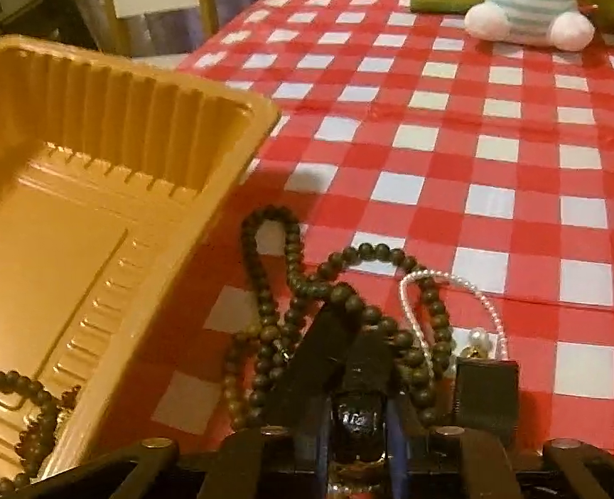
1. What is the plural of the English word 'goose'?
Geese
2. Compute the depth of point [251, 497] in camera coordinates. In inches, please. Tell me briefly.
Roughly 2.7 inches.
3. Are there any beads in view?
Yes, there are.
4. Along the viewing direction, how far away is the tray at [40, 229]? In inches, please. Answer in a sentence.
It's 11.5 inches away.
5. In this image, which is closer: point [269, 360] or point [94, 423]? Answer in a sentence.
Pretty sure it's point [94, 423].
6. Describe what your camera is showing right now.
A gripper is over some dark beaded strands and a white pearl-like strand on a red and white checkered tablecloth, with a golden-yellow plastic tray on the left and part of a soft toy at the top right.
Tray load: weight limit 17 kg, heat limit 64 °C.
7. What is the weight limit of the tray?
17 kg
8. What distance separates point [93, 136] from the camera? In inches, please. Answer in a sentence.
Its depth is about 12.6 inches.
